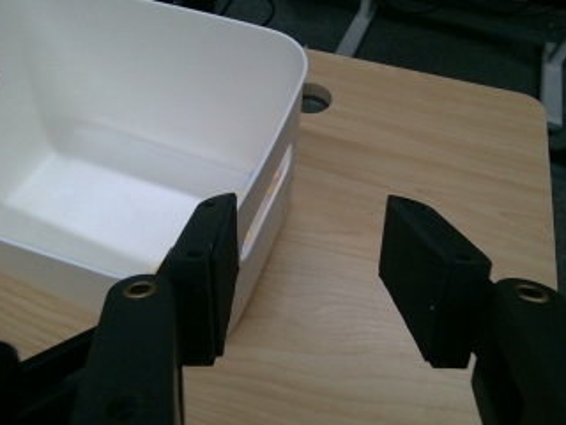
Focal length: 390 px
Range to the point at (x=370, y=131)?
Around 15.8 in.
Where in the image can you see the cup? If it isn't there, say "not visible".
not visible
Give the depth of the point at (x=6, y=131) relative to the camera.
Around 12.9 in.
